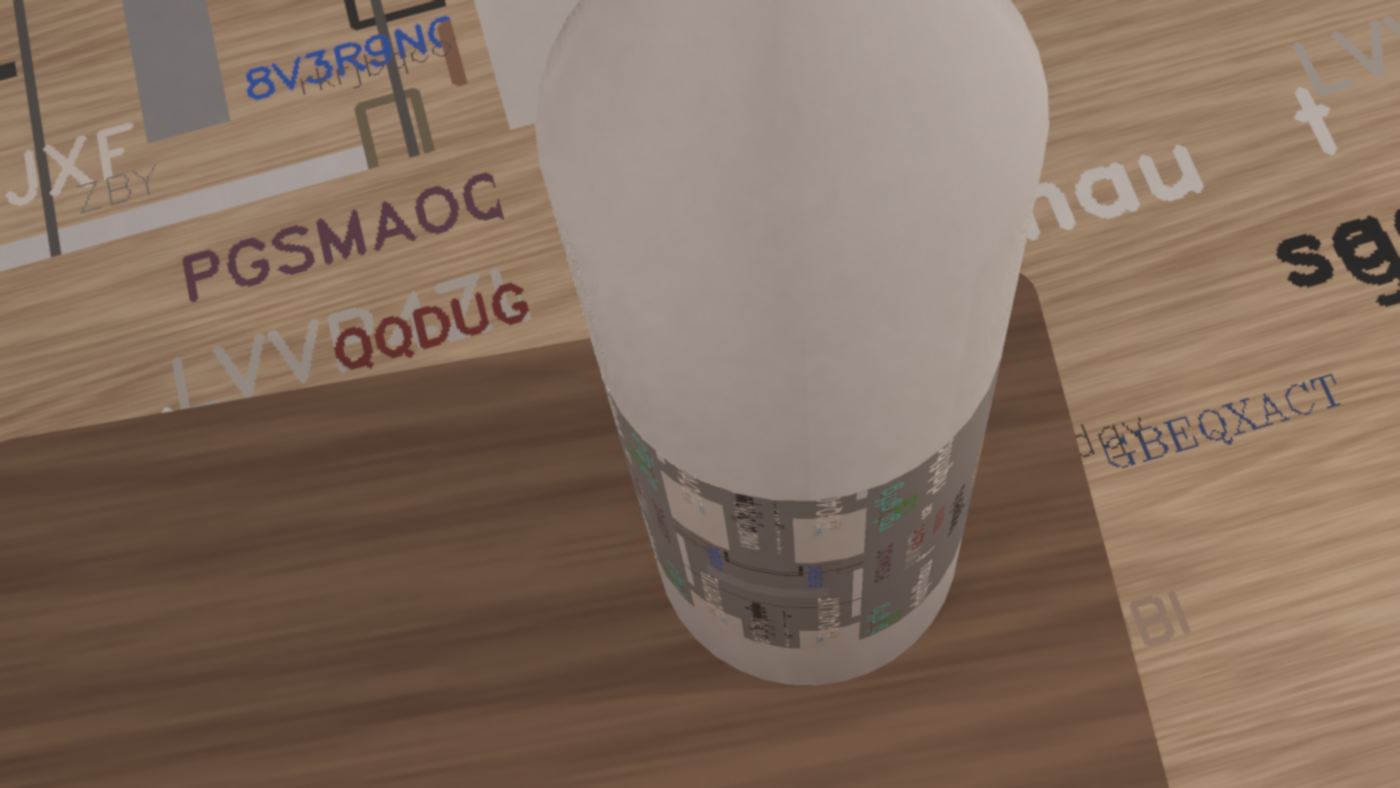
[request] How far does the camera sit from the surface at (383,209)? Answer in cm.
[reply] 57.0 cm
[request] How far is the surface at (383,209) located from the surface at (469,324)? Answer in cm.
[reply] 5.2 cm
[request] How do the surface at (784,185) and the surface at (469,324) compare, which is closer to the camera?
[reply] the surface at (784,185)
[request] depth of the surface at (831,549)
Answer in cm.
[reply] 38.7 cm
[request] Tell me the distance between the camera and the surface at (933,175). Answer in cm.
[reply] 27.4 cm
[request] Estimate the camera's range to the surface at (826,651). Answer in cm.
[reply] 46.6 cm
